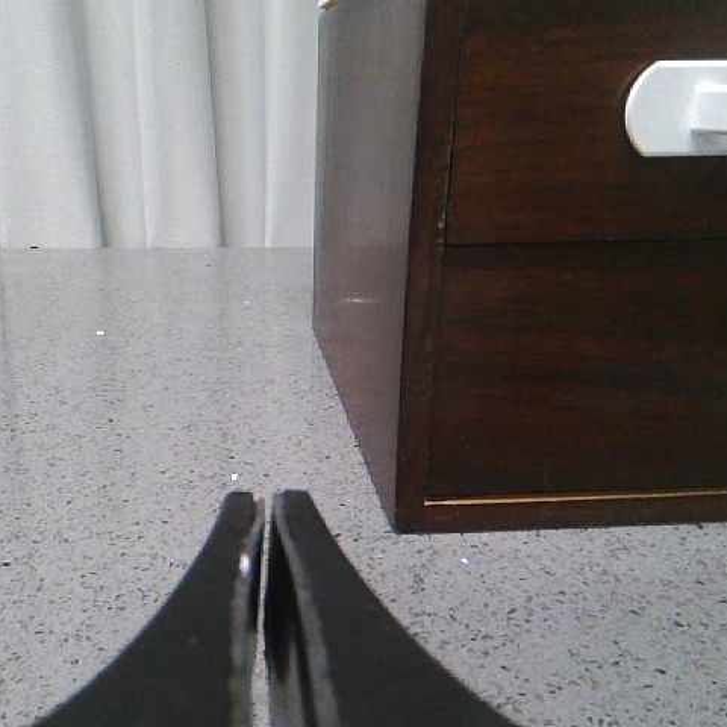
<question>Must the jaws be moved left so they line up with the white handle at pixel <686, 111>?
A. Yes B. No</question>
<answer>B.</answer>
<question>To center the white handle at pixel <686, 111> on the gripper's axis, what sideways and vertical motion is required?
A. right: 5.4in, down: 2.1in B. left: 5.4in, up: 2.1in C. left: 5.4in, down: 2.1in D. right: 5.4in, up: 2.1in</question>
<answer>D.</answer>
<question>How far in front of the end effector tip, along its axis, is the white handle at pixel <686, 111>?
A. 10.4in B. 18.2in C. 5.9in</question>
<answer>C.</answer>
